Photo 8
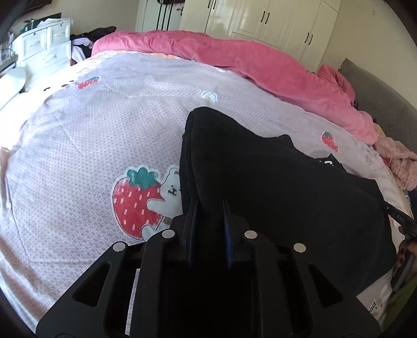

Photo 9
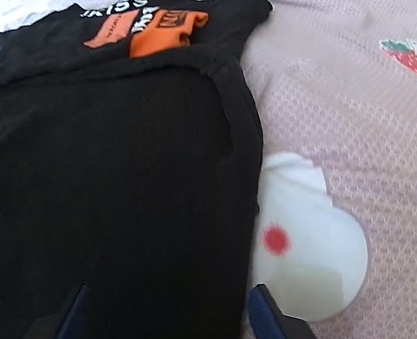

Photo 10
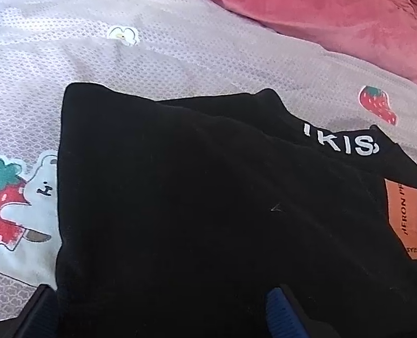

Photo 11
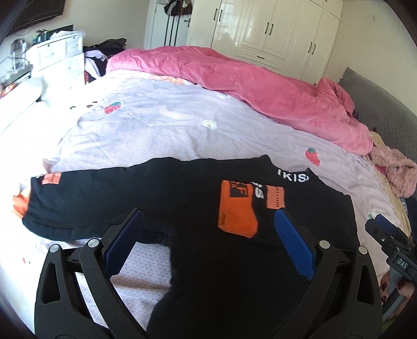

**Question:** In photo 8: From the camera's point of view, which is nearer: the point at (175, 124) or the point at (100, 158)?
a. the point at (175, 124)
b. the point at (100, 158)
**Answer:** b

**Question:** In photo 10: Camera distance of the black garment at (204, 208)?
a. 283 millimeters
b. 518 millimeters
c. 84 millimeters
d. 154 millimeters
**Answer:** d

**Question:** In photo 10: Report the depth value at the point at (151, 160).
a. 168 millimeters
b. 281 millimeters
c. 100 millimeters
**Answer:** a

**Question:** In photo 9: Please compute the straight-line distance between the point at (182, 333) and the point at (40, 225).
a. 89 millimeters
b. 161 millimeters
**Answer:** a

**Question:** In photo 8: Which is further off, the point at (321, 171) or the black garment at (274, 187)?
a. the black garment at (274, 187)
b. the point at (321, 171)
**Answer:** b

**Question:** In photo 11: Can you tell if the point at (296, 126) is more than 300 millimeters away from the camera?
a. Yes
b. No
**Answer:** a

